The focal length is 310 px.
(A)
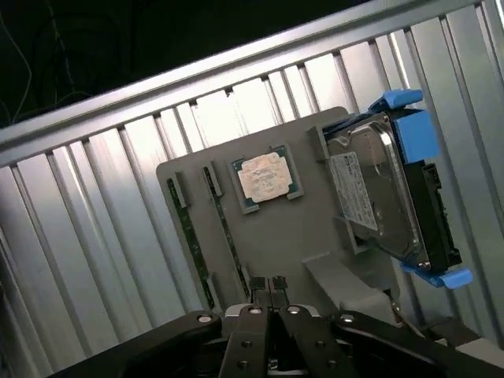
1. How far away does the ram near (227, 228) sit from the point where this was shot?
32.0 cm
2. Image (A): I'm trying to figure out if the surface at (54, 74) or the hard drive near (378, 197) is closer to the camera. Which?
the hard drive near (378, 197)
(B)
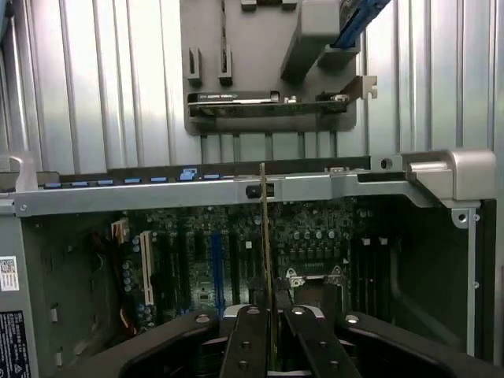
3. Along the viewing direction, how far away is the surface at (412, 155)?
27.4 cm
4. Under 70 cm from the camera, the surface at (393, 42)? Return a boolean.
true
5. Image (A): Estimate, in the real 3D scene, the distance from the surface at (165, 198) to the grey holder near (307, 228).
15.1 cm
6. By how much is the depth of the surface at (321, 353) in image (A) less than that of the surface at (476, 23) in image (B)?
29.4 cm
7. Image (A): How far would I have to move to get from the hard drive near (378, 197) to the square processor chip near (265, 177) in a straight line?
12.2 cm
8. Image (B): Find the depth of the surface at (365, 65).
37.8 cm
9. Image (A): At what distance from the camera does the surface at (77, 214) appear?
32.8 cm
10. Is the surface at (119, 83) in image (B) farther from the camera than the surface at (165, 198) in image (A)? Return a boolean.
true
